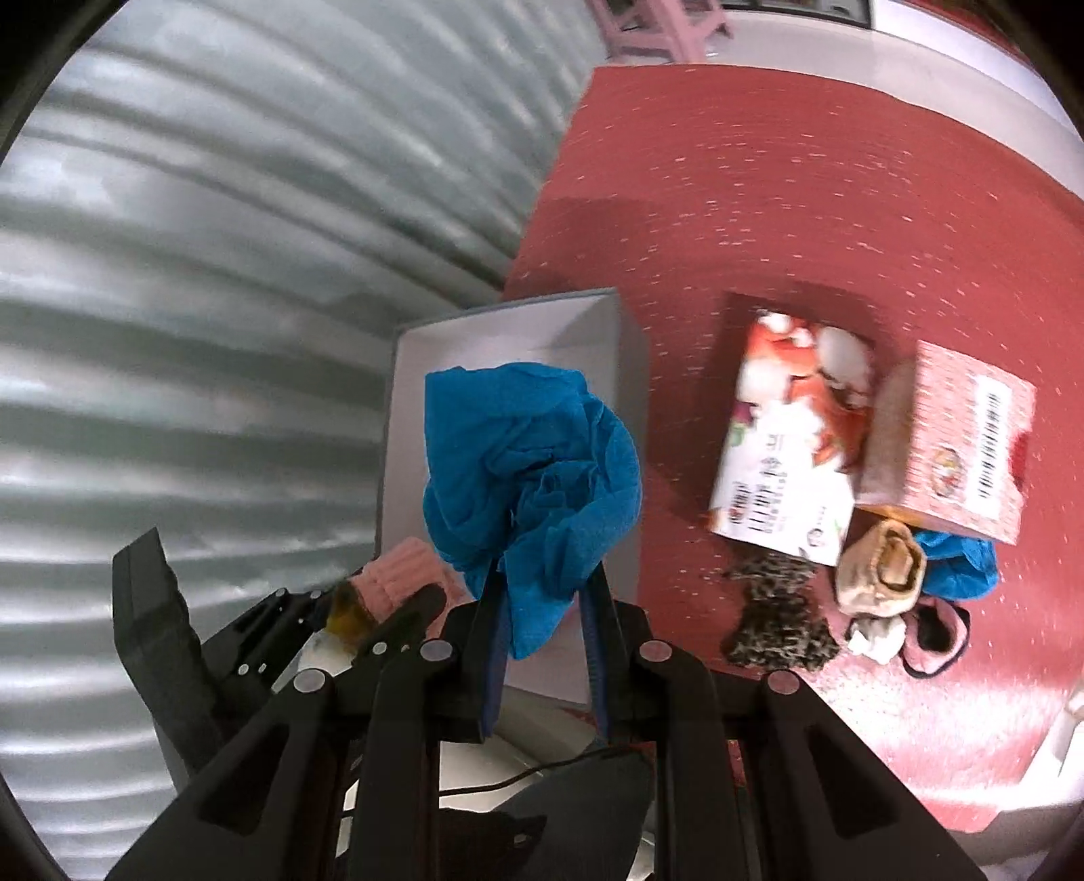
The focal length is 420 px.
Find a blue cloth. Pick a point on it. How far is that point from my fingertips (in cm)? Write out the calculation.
Where the fingertips would meet: pixel (549, 577), depth ≈ 12.9 cm
Blue cloth: pixel (528, 461), depth ≈ 11.8 cm
Forward = object depth − fingertip depth = 11.8 − 12.9 = -1.1 cm
Right of the fingertips ≈ -0.6 cm
Down from the fingertips ≈ -3.7 cm
Distance = √(forward² + right² + down²) = √((-1.1)² + (-0.6)² + (-3.7)²) = 3.9 cm
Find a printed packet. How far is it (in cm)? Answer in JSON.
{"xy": [779, 461], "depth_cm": 22.7}
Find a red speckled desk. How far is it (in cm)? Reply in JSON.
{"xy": [779, 204], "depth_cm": 28.5}
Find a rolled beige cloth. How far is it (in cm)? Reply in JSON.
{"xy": [881, 569], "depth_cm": 19.2}
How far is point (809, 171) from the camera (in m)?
0.27
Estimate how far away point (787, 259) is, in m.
0.28
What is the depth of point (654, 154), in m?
0.34
